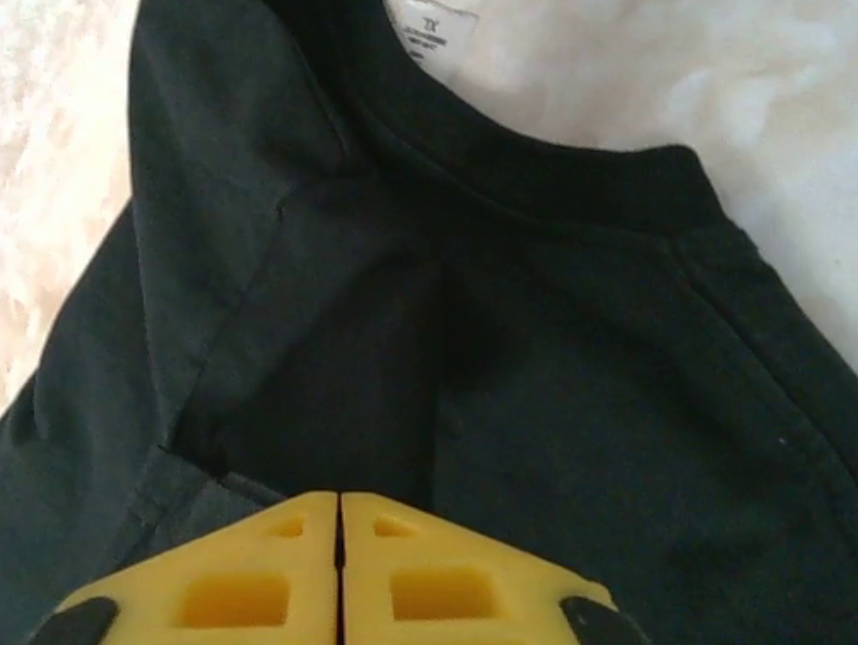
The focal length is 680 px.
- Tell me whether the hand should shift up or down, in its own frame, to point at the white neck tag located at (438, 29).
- Shift up.
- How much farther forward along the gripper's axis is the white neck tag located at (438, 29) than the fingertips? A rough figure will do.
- Approximately 15 cm.
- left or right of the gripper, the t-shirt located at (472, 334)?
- Going by the photo, right.
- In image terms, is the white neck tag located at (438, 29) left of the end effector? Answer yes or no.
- No
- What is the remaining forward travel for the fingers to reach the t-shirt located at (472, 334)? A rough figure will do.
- The t-shirt located at (472, 334): 8 cm.
